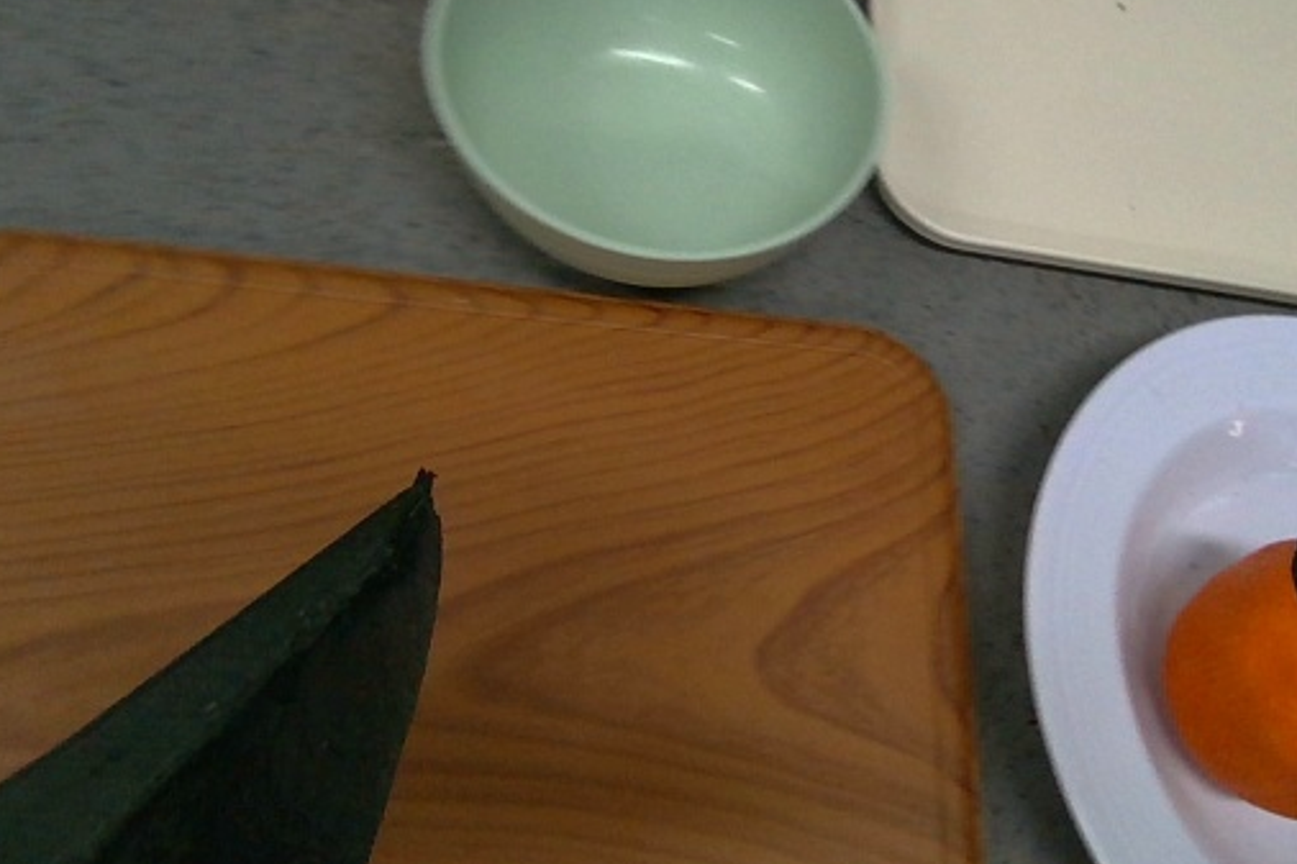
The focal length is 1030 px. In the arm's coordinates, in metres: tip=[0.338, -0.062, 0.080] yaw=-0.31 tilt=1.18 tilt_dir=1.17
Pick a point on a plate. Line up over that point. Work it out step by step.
Plate: pixel (1113, 531)
Where the gripper would land: (629, 862)
Gap right in the image ~ 0.128 m
Gap up in the image ~ 0.087 m
Image right, in the arm's axes = (cos(yaw), sin(yaw)) = (cos(-0.31), sin(-0.31)) = (0.952, -0.305)
Image up, in the arm's axes = (-sin(yaw), cos(yaw)) = (0.305, 0.952)
Move = gap right * image right + gap up * image up = 0.128 * (0.952, -0.305) + 0.087 * (0.305, 0.952) = (0.148, 0.044) m
Target = tip + move = (0.338, -0.062) + (0.148, 0.044) = (0.486, -0.018) m
Distance to move = sqrt(0.148**2 + 0.044**2) = 0.154 m
Lined up already (within 0.02 m)? 0.154 >= 0.02, so no
